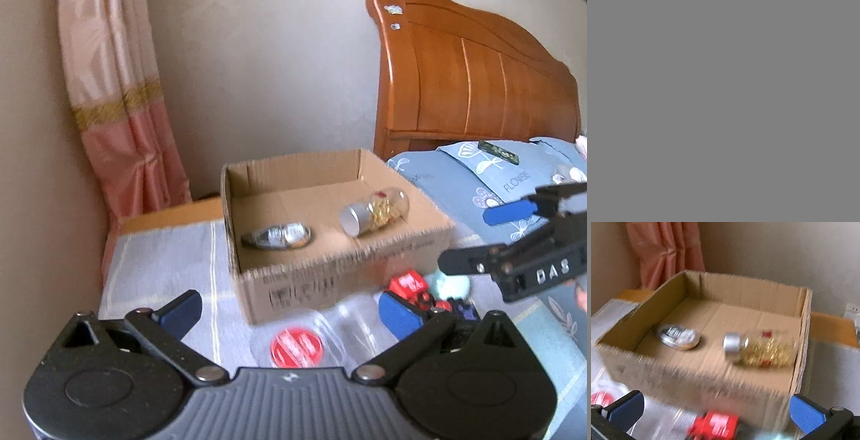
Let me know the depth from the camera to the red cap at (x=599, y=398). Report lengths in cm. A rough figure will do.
24 cm
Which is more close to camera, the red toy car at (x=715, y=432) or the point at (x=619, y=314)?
the red toy car at (x=715, y=432)
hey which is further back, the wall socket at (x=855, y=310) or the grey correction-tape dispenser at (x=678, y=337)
the wall socket
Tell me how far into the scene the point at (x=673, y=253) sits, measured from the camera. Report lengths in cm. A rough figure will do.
70 cm
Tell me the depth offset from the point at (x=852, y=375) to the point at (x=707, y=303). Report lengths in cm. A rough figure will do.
14 cm
